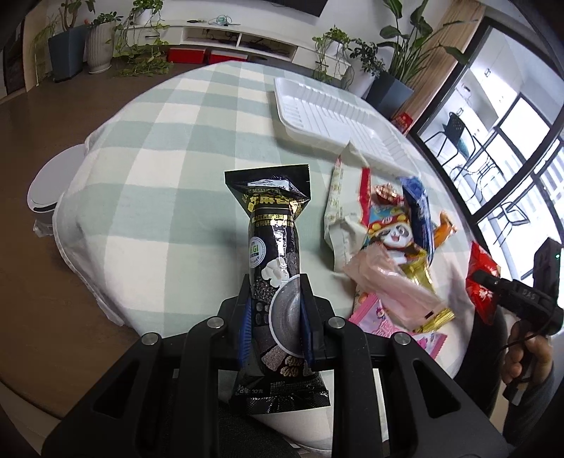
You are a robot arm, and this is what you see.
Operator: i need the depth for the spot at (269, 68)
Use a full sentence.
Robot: The z-distance from the camera to the spot at (269, 68) is 432 mm.
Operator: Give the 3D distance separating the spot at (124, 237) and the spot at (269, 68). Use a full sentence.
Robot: In the real scene, the spot at (124, 237) and the spot at (269, 68) are separated by 500 mm, point to point.
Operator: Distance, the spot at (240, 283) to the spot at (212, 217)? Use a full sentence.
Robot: The distance from the spot at (240, 283) to the spot at (212, 217) is 60 mm.
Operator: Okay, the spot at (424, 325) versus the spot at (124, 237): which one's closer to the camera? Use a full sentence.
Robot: Comparing the spot at (424, 325) and the spot at (124, 237), the smaller distance from the camera belongs to the spot at (124, 237).
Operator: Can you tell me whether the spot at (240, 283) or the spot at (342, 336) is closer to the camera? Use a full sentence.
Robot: Comparing how far the spot at (240, 283) and the spot at (342, 336) are from the camera, the nearer is the spot at (342, 336).
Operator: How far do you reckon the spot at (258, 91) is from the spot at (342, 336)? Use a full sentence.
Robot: The straight-line distance between the spot at (258, 91) and the spot at (342, 336) is 397 mm.
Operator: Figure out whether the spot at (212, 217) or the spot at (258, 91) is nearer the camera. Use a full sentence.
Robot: Weighing the spot at (258, 91) against the spot at (212, 217) for camera distance, the nearer is the spot at (212, 217).
